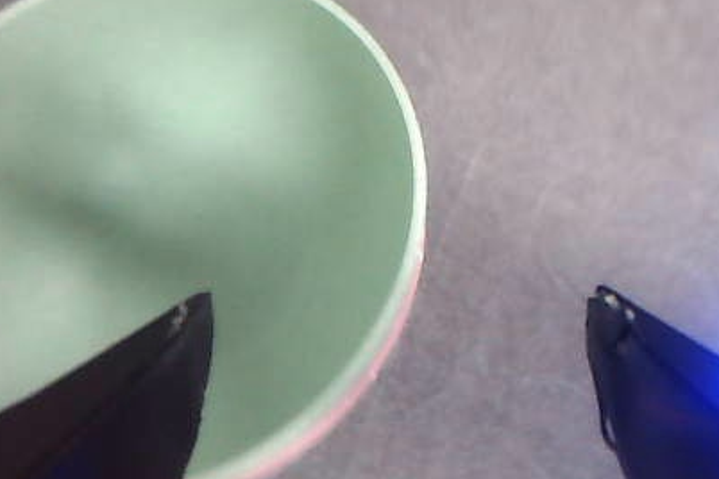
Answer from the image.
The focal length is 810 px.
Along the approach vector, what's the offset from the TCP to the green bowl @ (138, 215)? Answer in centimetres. 14.7
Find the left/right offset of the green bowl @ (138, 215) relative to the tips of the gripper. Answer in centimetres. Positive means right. -9.3
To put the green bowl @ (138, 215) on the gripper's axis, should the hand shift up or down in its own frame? down
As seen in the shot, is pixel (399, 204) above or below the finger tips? above
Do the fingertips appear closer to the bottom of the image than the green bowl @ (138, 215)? yes
